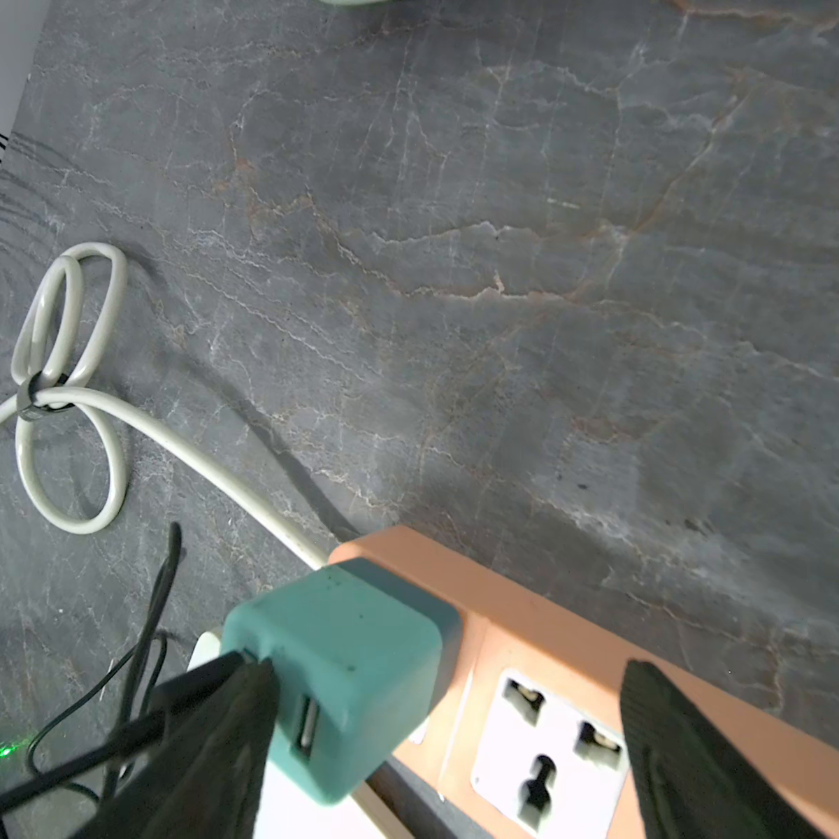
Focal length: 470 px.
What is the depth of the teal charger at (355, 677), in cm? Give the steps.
Physical size ≈ 4.3 cm
Edge pixels: (270, 591), (411, 733)
Size in the image = √((411 − 270)² + (733 − 591)²) = 200 px
Distance = focal length × physical size / size in the image = 470 × 4.3 / 200 = 10.1 cm
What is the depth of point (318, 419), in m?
0.195
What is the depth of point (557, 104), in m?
0.154
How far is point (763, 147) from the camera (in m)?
0.126
